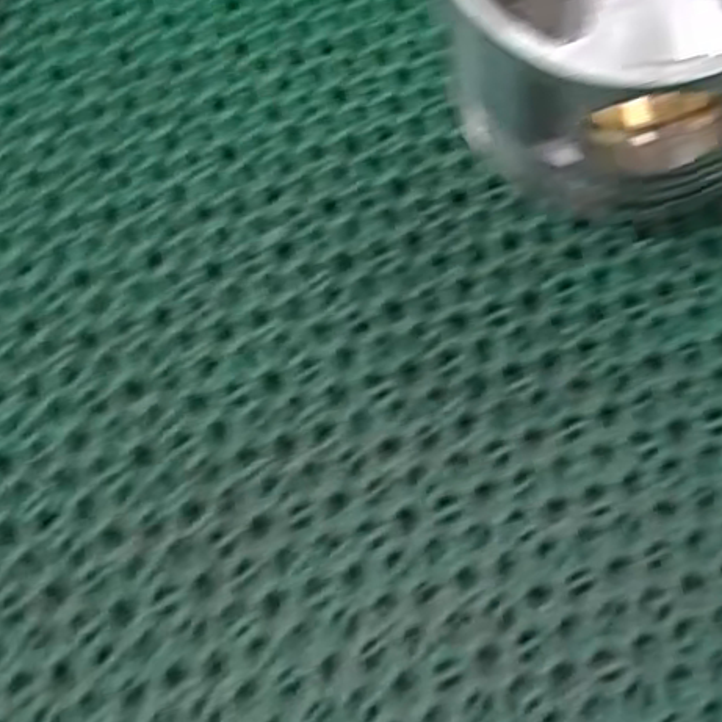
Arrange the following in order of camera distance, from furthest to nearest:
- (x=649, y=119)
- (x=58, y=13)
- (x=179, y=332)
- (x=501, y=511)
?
(x=58, y=13) > (x=179, y=332) > (x=501, y=511) > (x=649, y=119)

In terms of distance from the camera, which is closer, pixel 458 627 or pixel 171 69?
pixel 458 627

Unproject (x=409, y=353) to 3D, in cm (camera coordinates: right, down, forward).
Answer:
(1.5, -0.3, 31.0)

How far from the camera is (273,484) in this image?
308mm

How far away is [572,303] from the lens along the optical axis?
0.999 feet

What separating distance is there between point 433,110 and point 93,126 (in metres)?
0.117

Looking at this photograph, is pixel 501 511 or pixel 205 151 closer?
pixel 501 511

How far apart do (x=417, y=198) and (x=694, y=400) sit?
109 millimetres

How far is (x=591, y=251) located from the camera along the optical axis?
30.8 cm

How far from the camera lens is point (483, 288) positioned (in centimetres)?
31.1

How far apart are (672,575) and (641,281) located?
0.286 feet

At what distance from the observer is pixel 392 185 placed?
326mm

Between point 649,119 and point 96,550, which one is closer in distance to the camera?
point 649,119

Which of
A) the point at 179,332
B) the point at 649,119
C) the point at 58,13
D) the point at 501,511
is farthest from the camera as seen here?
the point at 58,13

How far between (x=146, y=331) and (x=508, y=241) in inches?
4.57

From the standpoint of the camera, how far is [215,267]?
32.9 centimetres

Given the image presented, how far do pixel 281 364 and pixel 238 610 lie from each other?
70 mm

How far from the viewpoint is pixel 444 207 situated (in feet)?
1.053

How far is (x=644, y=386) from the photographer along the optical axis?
0.966ft

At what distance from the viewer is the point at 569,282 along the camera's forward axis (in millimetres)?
306

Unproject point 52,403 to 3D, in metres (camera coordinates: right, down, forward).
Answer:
(-0.091, 0.011, 0.326)

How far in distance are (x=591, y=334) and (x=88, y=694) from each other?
0.171 m

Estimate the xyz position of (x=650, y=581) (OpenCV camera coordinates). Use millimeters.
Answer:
(81, 61, 281)
